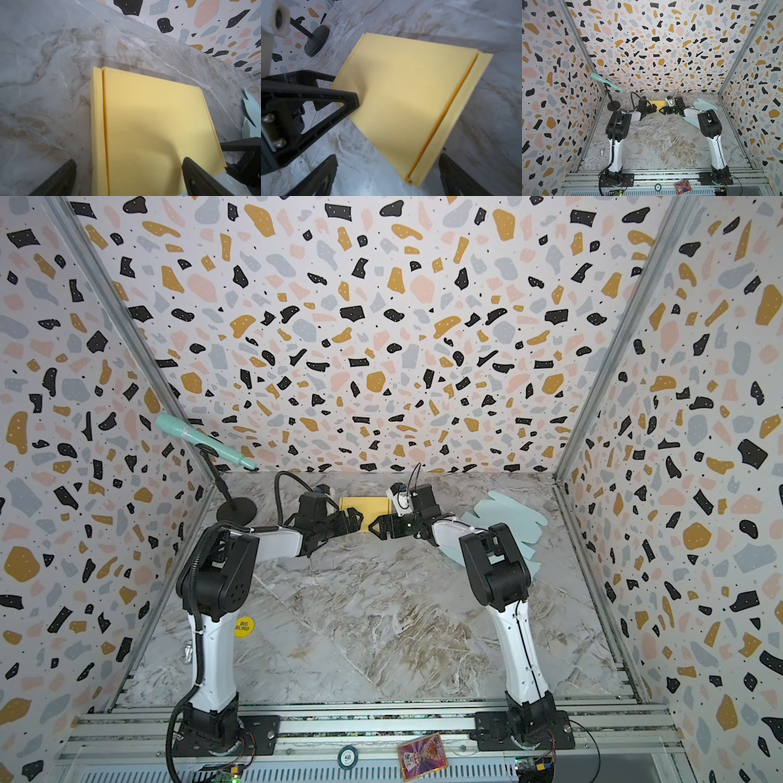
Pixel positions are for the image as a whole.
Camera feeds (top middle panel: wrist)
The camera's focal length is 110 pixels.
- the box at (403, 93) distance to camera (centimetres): 10
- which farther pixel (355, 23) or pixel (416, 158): pixel (355, 23)
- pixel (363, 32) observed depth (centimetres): 25
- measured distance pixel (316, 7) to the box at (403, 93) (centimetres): 60
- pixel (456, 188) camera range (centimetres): 8
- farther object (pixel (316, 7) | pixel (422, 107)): pixel (316, 7)
